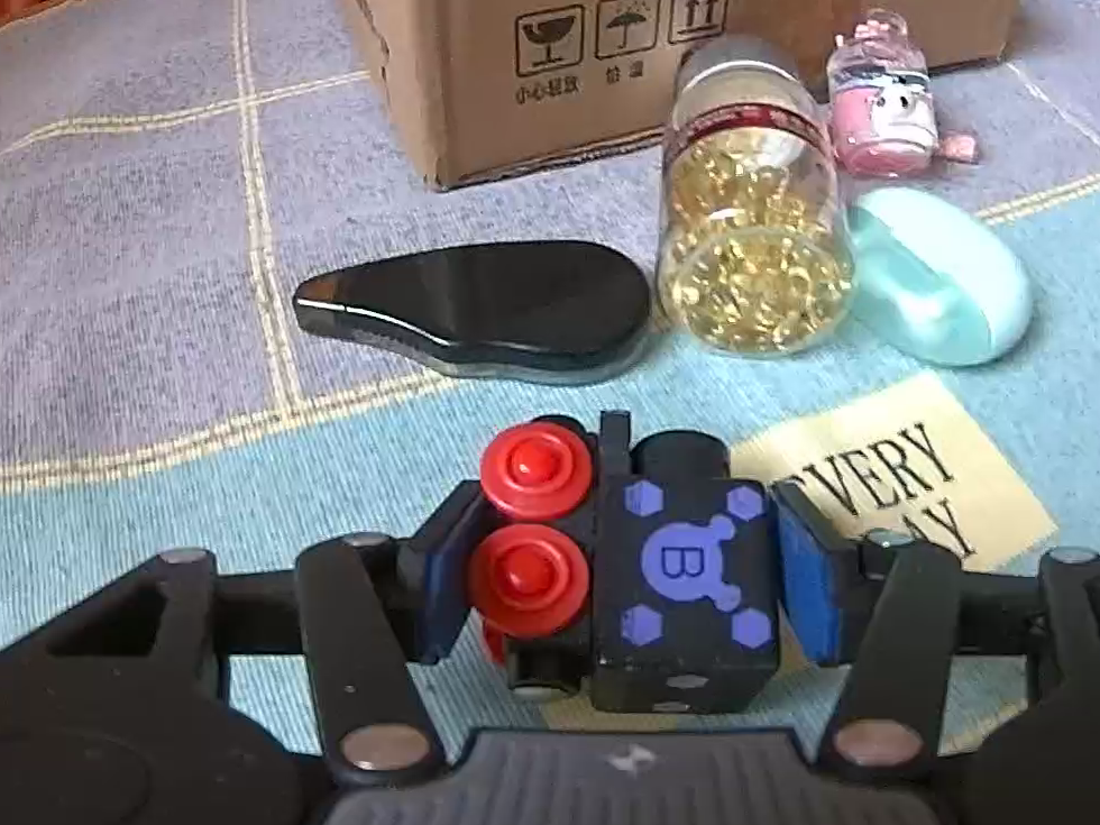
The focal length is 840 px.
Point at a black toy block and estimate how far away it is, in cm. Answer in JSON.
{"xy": [681, 583], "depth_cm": 12.3}
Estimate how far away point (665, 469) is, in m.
0.139
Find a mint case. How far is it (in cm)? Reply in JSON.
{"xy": [940, 280], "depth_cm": 19.5}
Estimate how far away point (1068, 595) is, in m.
0.081
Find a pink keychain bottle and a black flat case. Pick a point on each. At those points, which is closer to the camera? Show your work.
Pink keychain bottle: pixel (878, 100), depth ≈ 24.2 cm
Black flat case: pixel (485, 308), depth ≈ 19.3 cm
Compare the depths: 19.3 < 24.2
Closer to the camera: black flat case
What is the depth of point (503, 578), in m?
0.122
